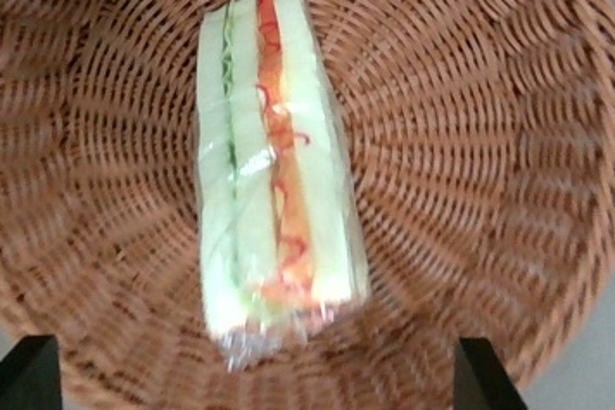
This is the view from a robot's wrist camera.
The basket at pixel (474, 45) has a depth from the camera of 31.0 centimeters.
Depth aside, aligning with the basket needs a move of 8.8 centimeters right and 6.7 centimeters up.
